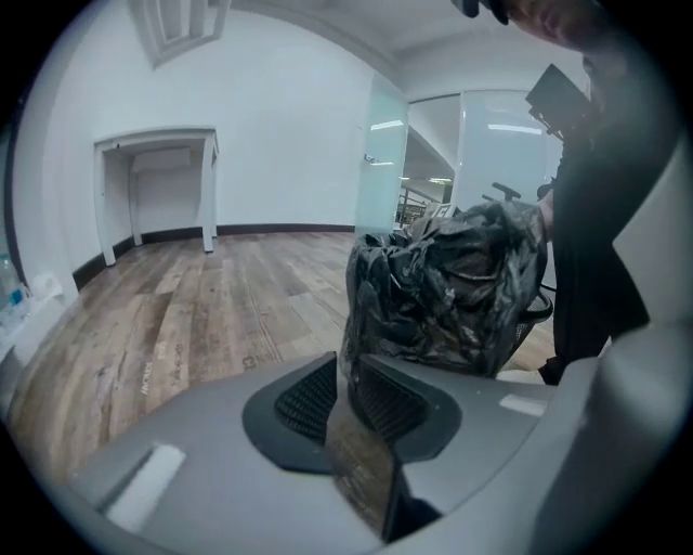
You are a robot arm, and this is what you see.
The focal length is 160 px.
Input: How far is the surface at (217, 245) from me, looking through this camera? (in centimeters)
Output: 106.2 centimeters
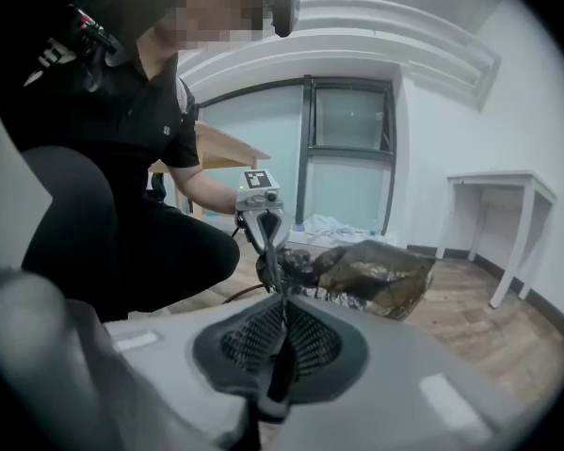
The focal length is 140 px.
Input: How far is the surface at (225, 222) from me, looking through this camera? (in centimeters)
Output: 166.9 centimeters
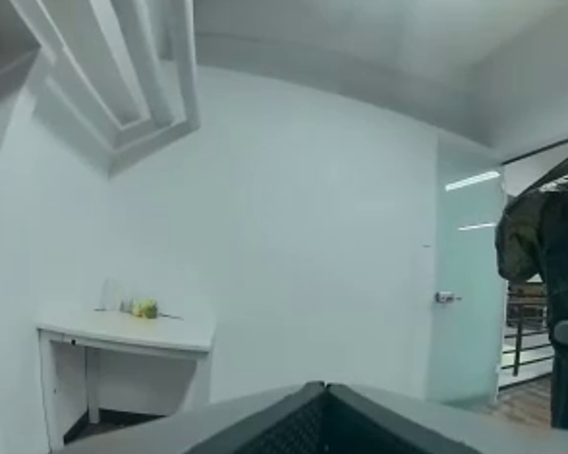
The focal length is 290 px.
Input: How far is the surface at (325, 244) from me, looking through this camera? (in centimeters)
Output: 209.4 centimeters
